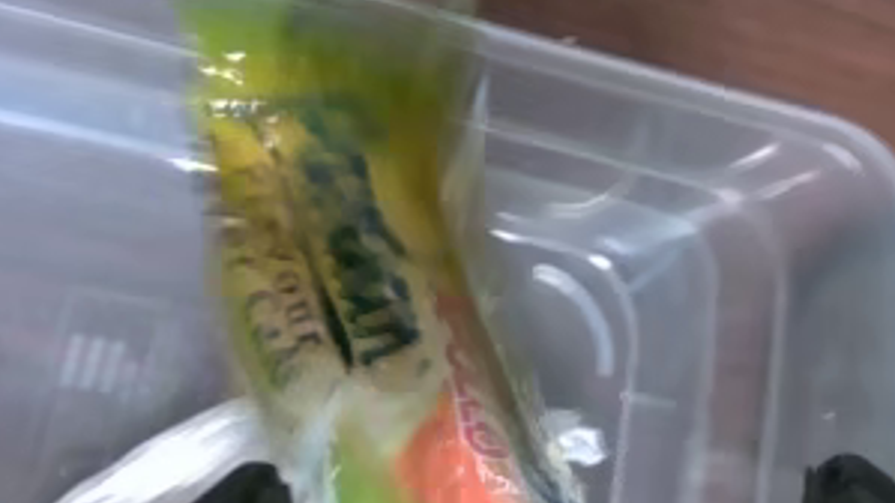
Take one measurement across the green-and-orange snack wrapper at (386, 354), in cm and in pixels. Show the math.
Physical size ≈ 3.9 cm
Edge pixels: (252, 388), (487, 329)
Size in pixels = √((487 - 252)² + (388 - 329)²) = 242 px
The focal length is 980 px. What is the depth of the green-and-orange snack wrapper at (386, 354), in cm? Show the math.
Distance from the camera = focal length · physical size / size in pixels = 980 · 3.9 / 242 = 15.8 cm
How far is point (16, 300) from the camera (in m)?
0.21
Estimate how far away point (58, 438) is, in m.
0.20
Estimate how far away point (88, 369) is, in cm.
20.9
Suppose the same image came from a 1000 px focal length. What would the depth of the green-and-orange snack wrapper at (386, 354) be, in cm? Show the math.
Distance from the camera = focal length · physical size / size in pixels = 1000 · 3.9 / 242 = 16.1 cm
